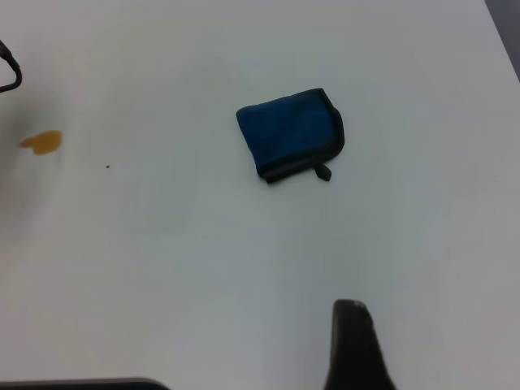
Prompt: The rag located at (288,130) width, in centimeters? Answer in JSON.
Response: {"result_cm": 11.3}

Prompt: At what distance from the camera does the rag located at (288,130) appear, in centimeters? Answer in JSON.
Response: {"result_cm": 57.4}

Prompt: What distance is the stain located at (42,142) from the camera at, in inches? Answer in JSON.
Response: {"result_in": 23.8}

